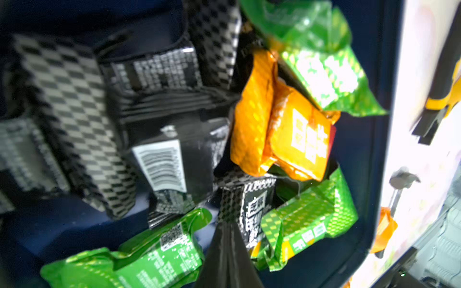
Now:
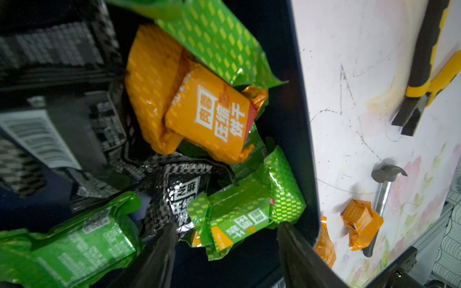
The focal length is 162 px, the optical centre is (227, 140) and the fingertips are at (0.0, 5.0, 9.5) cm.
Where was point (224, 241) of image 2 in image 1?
[289, 254]
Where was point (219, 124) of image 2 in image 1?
[309, 146]
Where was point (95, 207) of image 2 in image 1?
[167, 222]
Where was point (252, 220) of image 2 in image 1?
[314, 233]
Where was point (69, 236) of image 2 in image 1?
[149, 254]
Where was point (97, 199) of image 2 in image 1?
[171, 215]
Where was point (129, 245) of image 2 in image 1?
[198, 260]
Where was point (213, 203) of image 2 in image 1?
[283, 219]
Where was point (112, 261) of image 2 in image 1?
[182, 276]
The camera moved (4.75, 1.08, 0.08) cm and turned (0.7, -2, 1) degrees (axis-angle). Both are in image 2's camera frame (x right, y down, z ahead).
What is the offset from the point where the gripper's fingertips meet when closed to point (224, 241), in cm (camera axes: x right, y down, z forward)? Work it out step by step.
Match in image 1: (289, 254)
Lens distortion: small
Without the rotation = (289, 254) rotated by (-0.7, 2, -1) degrees = (298, 257)
Disparity in x = 298 − 224 = 74 px
Pixels from centre = 298 − 227 = 71 px
Depth = (focal length × move right − pixels from centre × move ahead) ÷ disparity = (162 × 4.75 − 71 × 0.08) ÷ 74 = (769.5 − 5.68) ÷ 74 = 763.82 ÷ 74 = 10.3 cm
Right of the camera ≈ -0.1 cm
Down from the camera ≈ 6.1 cm
Offset = (right, down, depth) − fingertips = (-0.1, 6.1, 10.3) − (0.0, 5.0, 9.5) = (-0.1, 1.1, 0.8) cm
Would closing now pinch that exact spot? maybe
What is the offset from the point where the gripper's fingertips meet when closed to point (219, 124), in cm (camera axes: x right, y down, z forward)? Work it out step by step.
Match in image 1: (309, 146)
Lens distortion: small
Without the rotation = (309, 146) rotated by (-0.7, 2, -1) degrees = (316, 147)
Disparity in x = 316 − 219 = 97 px
Pixels from centre = 316 − 227 = 89 px
Depth = (focal length × move right − pixels from centre × move ahead) ÷ disparity = (162 × 4.75 − 89 × 0.08) ÷ 97 = (769.5 − 7.12) ÷ 97 = 762.38 ÷ 97 = 7.9 cm
Right of the camera = (x − centre x) × depth ÷ focal length = (219 − 227) × 7.9 ÷ 162 = -0.4 cm
Down from the camera = (y − centre y) × depth ÷ focal length = (124 − 140) × 7.9 ÷ 162 = -0.8 cm
Offset = (right, down, depth) − fingertips = (-0.4, -0.8, 7.9) − (0.0, 5.0, 9.5) = (-0.4, -5.8, -1.6) cm
Would closing now pinch that exact spot? no
